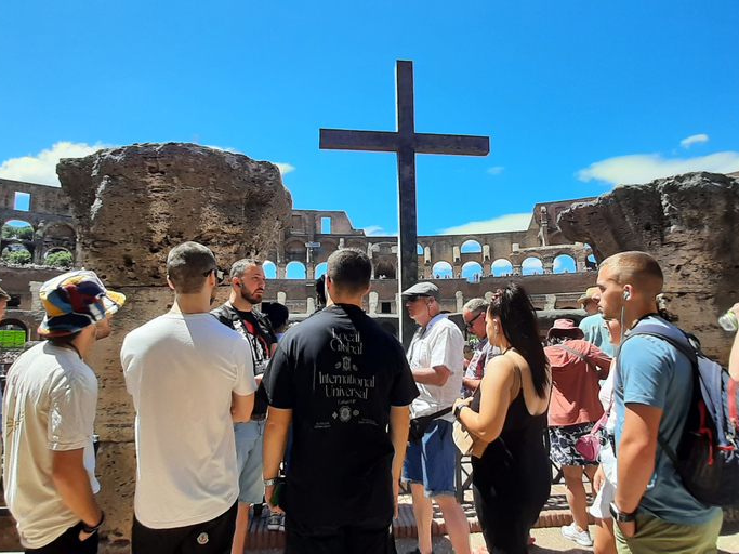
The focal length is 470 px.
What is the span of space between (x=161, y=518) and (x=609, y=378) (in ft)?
7.51

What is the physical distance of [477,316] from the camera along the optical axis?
13.2 ft

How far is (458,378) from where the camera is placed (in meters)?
3.27

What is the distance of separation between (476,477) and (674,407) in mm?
1085

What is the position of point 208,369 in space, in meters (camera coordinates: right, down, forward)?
(-0.66, 0.38, 1.93)

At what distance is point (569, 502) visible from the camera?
337 cm

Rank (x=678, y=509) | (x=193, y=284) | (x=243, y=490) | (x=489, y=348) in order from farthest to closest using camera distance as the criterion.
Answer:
(x=489, y=348) → (x=243, y=490) → (x=193, y=284) → (x=678, y=509)

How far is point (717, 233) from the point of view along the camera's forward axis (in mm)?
3920

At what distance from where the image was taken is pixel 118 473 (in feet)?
10.4

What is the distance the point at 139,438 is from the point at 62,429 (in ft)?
0.90

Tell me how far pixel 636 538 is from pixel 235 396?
1683mm

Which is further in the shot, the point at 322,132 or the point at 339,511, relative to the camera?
the point at 322,132

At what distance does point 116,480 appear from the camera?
314 centimetres

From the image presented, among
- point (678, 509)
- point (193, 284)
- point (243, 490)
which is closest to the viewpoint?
point (678, 509)

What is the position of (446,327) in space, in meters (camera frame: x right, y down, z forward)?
(0.54, 0.35, 3.25)

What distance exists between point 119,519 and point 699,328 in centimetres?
478

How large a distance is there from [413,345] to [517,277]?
25.2 m

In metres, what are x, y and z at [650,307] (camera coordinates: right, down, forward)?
(1.13, 0.12, 1.84)

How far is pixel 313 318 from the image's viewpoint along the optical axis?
2012mm

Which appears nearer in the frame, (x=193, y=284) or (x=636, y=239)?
(x=193, y=284)

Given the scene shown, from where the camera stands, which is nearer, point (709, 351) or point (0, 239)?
point (709, 351)

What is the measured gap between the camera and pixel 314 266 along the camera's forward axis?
3620cm

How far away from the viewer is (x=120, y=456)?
10.5ft
